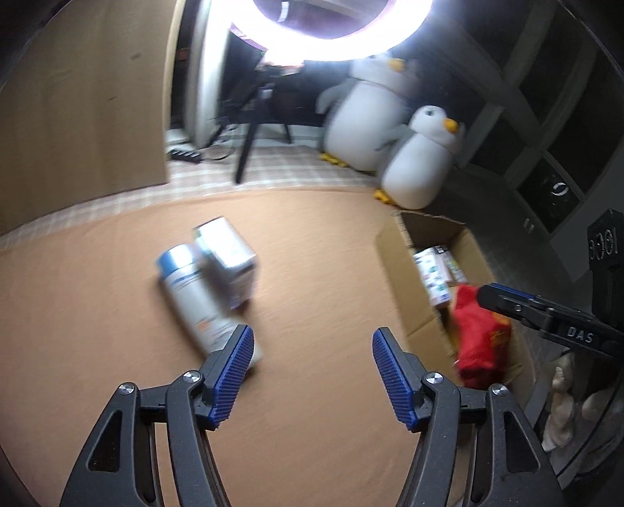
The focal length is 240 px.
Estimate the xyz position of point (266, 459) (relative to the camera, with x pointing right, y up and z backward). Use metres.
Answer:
(-0.044, -0.183, -0.158)

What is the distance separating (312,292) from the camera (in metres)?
0.278

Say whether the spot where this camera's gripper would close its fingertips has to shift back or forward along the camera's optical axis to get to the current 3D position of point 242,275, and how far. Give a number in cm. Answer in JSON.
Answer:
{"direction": "forward", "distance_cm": 7.1}

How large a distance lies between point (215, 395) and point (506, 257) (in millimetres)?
754

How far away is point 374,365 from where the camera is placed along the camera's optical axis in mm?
245

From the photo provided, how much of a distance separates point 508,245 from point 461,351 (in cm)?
61.6

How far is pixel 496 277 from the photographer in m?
0.452

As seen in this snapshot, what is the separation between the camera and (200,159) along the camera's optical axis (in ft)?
1.223

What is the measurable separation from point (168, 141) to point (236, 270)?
35.1 centimetres

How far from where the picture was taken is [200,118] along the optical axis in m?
0.350

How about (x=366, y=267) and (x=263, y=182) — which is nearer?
(x=366, y=267)

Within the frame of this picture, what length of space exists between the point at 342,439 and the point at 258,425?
0.276 feet

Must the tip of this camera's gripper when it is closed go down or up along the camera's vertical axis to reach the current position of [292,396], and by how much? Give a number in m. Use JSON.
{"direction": "down", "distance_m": 0.098}

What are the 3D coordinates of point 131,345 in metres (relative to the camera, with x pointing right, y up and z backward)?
(-0.188, -0.088, -0.179)

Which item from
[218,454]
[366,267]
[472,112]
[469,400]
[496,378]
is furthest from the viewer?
[472,112]

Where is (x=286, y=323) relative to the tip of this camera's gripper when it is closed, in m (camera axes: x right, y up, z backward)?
(-0.030, -0.034, -0.117)

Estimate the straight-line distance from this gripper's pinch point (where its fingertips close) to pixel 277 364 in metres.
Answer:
0.118

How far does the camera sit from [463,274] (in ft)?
1.189

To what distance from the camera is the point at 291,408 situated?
0.196m

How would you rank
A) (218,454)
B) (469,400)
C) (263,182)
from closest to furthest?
(469,400), (218,454), (263,182)

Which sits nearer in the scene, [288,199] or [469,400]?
[469,400]

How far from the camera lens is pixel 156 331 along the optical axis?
7.85 inches

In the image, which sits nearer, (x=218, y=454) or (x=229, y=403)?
(x=229, y=403)

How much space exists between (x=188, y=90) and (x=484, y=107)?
0.998m

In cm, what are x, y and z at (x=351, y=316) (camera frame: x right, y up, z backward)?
(4.3, -6.8, -27.4)

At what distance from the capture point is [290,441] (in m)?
0.175

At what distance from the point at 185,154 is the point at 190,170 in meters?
0.038
